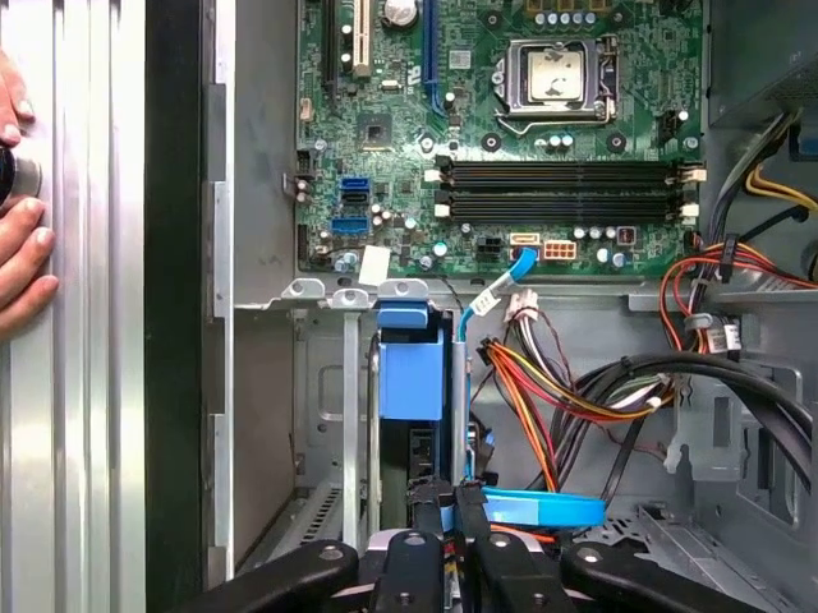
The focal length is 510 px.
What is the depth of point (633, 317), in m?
0.322
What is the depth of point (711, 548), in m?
0.280
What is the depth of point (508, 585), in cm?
9.3
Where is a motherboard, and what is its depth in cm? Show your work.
Location: (476, 130)
Endpoints: (297, 138), (701, 138)
Span in the image = 701 − 297 = 404 px
Physical span ≈ 25.1 cm
Depth = focal length × physical span / span in the image = 510 × 25.1 / 404 = 31.7 cm
